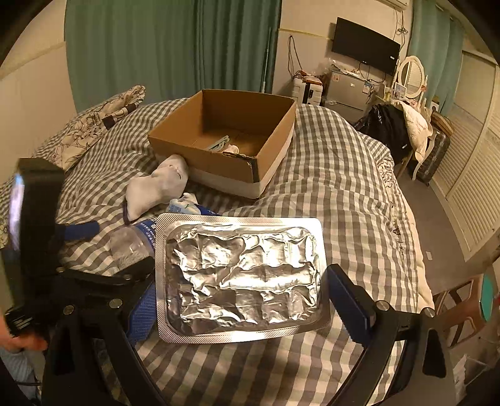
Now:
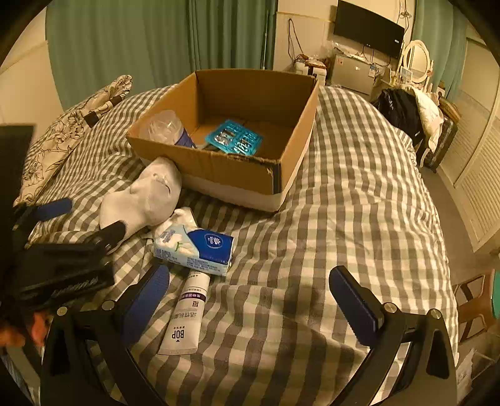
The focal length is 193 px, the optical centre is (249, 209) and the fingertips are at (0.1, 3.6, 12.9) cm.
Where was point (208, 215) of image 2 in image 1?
[206, 201]
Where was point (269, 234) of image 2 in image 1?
[248, 212]
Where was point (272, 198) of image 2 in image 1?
[252, 187]
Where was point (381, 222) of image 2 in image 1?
[333, 204]
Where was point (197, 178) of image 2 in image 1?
[200, 171]
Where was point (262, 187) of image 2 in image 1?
[244, 177]
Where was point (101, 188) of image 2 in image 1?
[124, 176]
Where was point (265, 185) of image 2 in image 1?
[247, 175]
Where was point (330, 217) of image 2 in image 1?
[292, 199]
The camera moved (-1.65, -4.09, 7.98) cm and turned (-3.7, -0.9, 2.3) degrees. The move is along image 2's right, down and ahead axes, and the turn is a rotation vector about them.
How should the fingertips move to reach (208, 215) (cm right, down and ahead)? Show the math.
Match in image 1: (206, 201)
Lens distortion: small
Without the rotation = (206, 201) rotated by (3.7, 0.9, -2.3) degrees = (208, 190)
Parallax in y = 190 - 215 = -25 px
Pixels from centre = 190 - 209 = -19 px
Depth = (focal length * move down - pixels from centre * move ahead) / parallax = (193 * (-4.09) - (-19) * 7.98) / (-25) = (-789.37 - (-151.62)) / (-25) = -637.75 / (-25) = 25.5 cm
Right of the camera = (x - centre x) * depth / focal length = (208 - 249) * 25.5 / 193 = -5.4 cm
Down from the camera = (y - centre y) * depth / focal length = (215 - 209) * 25.5 / 193 = 0.8 cm
From the fingertips = (right, down, depth) - fingertips = (-5.4, 0.8, 25.5) - (0.1, 3.6, 12.9) = (-5.5, -2.8, 12.6) cm
Would closing now pinch that exact spot? no
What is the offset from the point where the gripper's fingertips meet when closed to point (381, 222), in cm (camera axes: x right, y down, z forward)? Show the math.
Match in image 1: (333, 204)
Lens distortion: too large to triangulate
Depth by eye ~ 16.1 cm
Right of the camera ~ 13.2 cm
Down from the camera ~ 1.3 cm
From the fingertips = (right, down, depth) - fingertips = (13.2, 1.3, 16.1) - (0.1, 3.6, 12.9) = (13.1, -2.3, 3.2) cm
Would closing now pinch that exact spot? no
